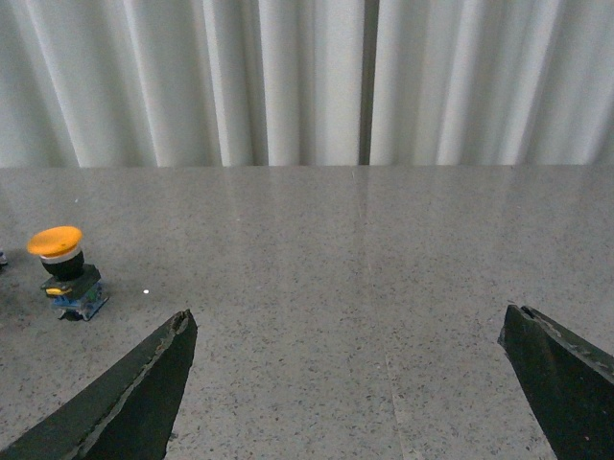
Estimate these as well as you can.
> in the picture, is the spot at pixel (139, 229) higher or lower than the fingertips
higher
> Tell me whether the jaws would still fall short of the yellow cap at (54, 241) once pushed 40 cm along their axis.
no
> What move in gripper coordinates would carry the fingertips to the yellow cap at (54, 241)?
left 21.1 cm / down 8.7 cm / forward 18.2 cm
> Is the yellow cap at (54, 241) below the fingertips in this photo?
no
